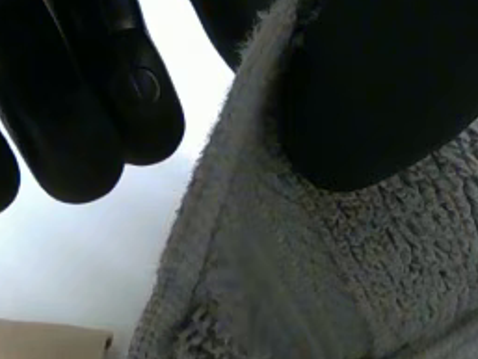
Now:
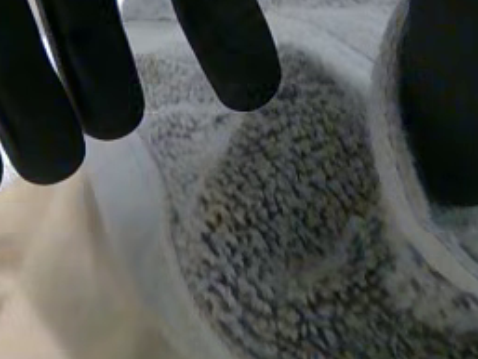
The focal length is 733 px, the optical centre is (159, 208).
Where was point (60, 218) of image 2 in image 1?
out of view
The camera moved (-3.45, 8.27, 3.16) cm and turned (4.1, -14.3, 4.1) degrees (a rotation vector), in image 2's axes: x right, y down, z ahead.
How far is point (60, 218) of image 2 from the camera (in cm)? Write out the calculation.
In image 1: out of view, so can't triangulate
Depth: about 20.7 cm
